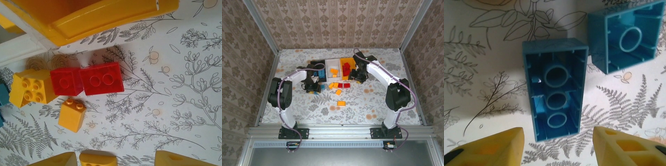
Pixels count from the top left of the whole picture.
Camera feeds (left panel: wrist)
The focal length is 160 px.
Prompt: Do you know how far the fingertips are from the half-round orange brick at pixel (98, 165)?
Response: 16.5 centimeters

